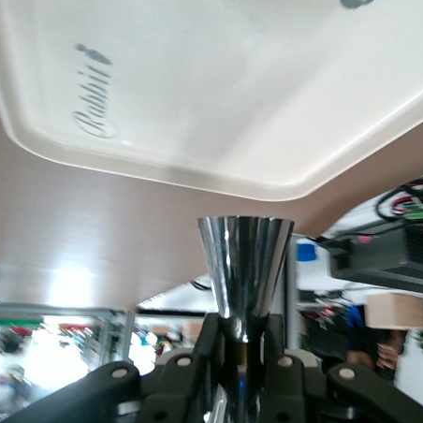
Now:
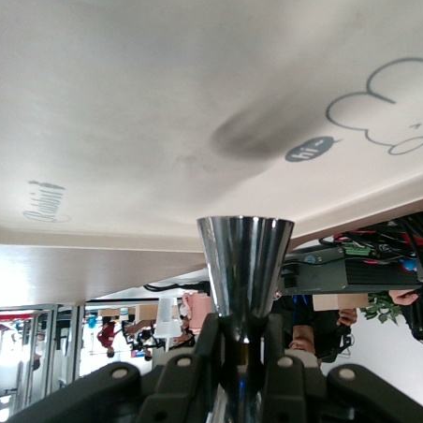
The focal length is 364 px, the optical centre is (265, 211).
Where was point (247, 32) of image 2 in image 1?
out of view
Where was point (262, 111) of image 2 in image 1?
out of view
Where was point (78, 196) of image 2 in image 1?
[124, 81]
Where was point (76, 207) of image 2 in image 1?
[123, 105]
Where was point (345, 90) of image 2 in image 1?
out of view
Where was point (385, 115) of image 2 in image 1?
out of view
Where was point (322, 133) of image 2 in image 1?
out of view
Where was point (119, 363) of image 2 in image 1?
on the gripper
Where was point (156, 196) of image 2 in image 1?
[203, 86]
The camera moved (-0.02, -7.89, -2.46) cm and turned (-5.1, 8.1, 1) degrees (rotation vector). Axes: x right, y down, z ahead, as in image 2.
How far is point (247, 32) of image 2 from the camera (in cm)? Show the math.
Same point in image 1: out of view, so can't triangulate
Depth ≈ 9.1 cm
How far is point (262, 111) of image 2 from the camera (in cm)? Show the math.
Same point in image 1: out of view, so can't triangulate
Depth ≈ 12.9 cm
